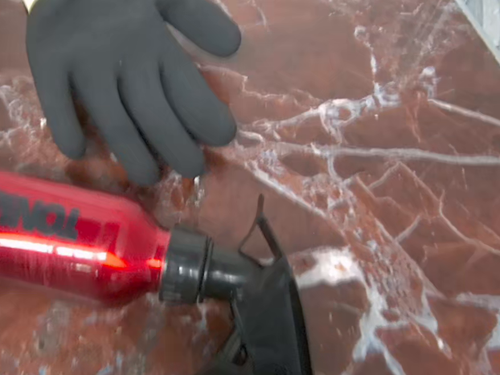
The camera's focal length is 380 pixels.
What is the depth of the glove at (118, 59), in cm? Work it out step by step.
Physical span ≈ 13.1 cm
Edges: (32, 73), (239, 41)
Apparent span = √((239 − 32)² + (73 − 41)²) = 209 px
Distance from the camera = focal length × physical span / apparent span = 380 × 13.1 / 209 = 23.8 cm
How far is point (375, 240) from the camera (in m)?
0.211
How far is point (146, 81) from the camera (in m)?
0.230
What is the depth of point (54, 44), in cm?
23.1
